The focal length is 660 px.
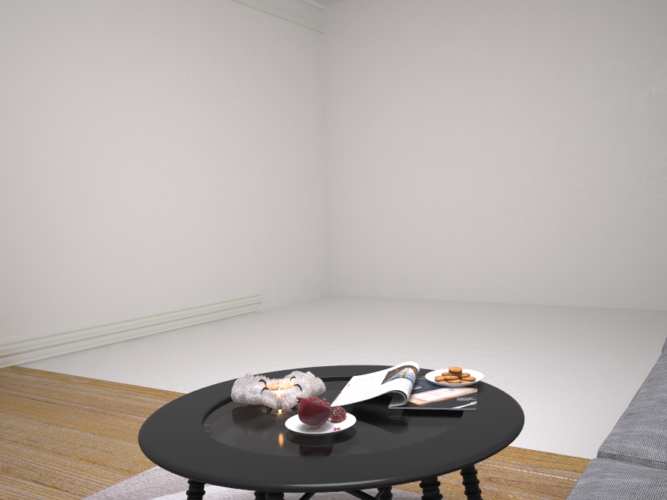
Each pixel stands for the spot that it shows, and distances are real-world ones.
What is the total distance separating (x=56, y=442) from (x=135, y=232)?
2582mm

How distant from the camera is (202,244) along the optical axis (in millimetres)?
5843

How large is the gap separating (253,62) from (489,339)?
3.52 m

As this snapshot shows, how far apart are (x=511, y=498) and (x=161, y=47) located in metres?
4.59

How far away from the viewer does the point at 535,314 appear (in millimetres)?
5638

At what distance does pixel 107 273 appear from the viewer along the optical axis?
5.05 metres

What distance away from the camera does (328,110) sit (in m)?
7.36

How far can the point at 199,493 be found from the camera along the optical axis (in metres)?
1.65

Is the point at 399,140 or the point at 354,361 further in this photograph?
the point at 399,140

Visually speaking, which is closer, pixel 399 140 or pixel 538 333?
pixel 538 333

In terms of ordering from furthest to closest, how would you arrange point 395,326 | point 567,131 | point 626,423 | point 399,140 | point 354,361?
point 399,140, point 567,131, point 395,326, point 354,361, point 626,423

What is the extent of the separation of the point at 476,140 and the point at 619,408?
3853 millimetres

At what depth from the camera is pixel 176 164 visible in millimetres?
5590

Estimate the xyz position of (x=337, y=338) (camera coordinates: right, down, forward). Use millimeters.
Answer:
(33, 658, 4960)

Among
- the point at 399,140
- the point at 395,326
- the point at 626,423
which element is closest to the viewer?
the point at 626,423

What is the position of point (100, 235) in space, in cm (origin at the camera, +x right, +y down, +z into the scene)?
(-172, -11, 500)

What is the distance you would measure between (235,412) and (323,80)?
19.9 ft

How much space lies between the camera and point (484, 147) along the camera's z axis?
6361 millimetres

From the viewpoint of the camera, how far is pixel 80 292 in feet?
16.0

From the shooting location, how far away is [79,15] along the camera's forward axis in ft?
15.9

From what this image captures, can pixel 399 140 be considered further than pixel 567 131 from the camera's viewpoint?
Yes

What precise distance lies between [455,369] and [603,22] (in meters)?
4.90

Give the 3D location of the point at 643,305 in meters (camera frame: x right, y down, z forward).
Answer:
(2.70, 0.48, 5.65)
